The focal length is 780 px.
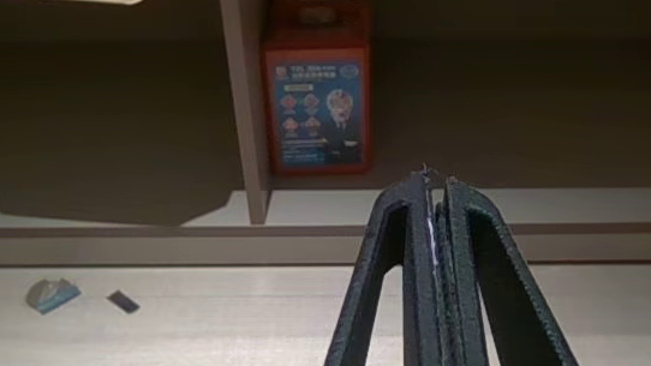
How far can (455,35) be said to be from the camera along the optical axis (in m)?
1.379

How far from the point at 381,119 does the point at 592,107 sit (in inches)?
12.98

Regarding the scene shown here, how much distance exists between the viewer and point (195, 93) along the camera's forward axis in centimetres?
126.7

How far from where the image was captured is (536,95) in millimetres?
1231

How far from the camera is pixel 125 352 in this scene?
95.5 cm

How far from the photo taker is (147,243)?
1.039 metres

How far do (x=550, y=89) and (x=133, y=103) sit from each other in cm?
65.9

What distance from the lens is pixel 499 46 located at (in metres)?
1.353

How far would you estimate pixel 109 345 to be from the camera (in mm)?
966

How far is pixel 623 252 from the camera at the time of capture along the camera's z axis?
102.7 cm

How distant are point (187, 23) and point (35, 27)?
10.60 inches

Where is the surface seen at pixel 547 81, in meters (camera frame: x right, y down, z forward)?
(0.360, -0.165, 1.260)

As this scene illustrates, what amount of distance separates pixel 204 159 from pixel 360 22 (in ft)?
0.974

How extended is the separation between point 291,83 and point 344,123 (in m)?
0.089

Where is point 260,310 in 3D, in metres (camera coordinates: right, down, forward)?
(-0.083, 0.163, 0.997)

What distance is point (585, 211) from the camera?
3.336ft

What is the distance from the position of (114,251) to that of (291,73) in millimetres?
333

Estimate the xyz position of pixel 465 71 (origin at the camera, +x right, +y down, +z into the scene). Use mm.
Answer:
(231, -183, 1288)
